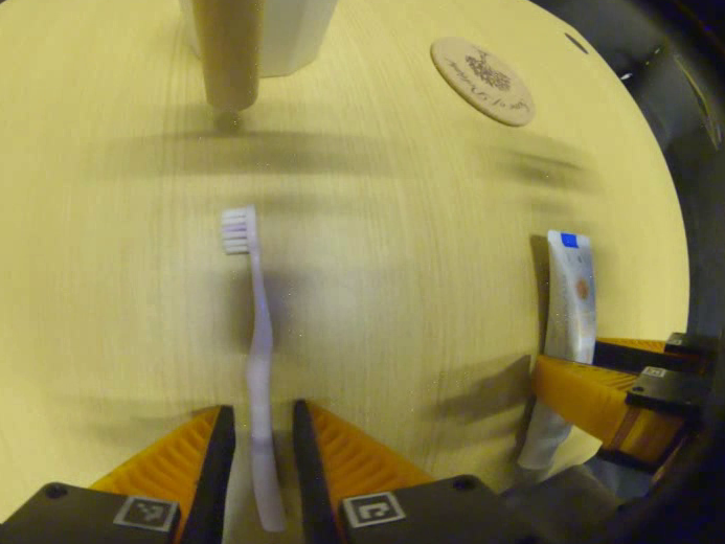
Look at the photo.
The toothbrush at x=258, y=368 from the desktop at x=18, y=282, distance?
134 millimeters
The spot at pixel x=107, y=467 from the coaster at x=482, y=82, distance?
374 millimeters
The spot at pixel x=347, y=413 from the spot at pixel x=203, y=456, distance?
78 millimeters
